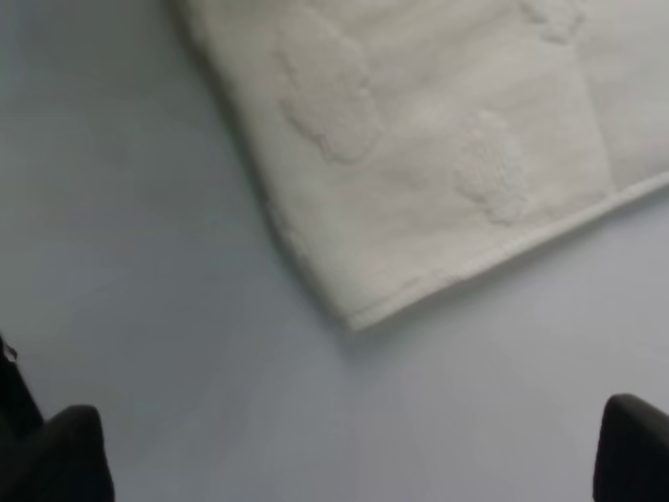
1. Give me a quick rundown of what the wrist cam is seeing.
A pale, off-white piece of fabric with raised patches lies on a plain grey surface, running out of frame at the top. Dark gripper parts show at the lower left and lower right edges, and the image is a bit blurry.
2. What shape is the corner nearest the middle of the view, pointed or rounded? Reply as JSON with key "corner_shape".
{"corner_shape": "pointed"}
3. distance the point at (272,286) and the cream towel at (419,178)
Roughly is fine. Tell me briefly.
Somewhere around 0.06 m.
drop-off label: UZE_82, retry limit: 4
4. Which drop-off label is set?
UZE_82
